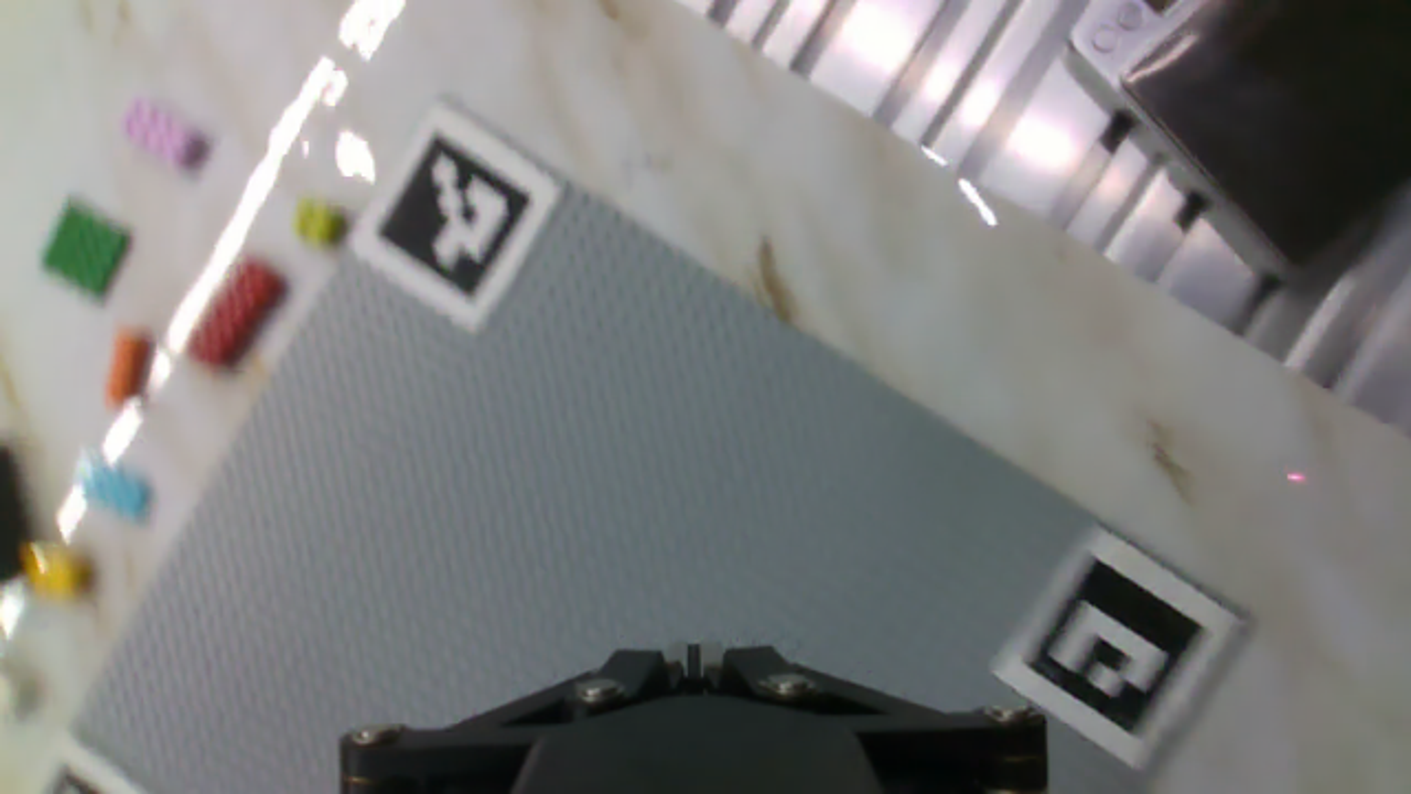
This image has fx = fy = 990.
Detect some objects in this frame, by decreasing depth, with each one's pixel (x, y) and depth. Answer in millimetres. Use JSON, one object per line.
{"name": "black plastic part", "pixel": [14, 521], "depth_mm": 434}
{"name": "green toy brick", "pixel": [84, 250], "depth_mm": 431}
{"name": "light blue toy brick", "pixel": [122, 492], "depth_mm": 429}
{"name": "yellow toy brick", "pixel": [56, 572], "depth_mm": 427}
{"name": "orange toy brick", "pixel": [133, 347], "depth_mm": 425}
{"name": "purple toy brick", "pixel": [153, 129], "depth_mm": 422}
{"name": "orange toy brick", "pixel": [230, 323], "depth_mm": 418}
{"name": "gray baseplate", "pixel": [419, 519], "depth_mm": 416}
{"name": "yellow toy brick", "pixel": [320, 223], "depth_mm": 414}
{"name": "black and silver device", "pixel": [1288, 120], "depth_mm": 375}

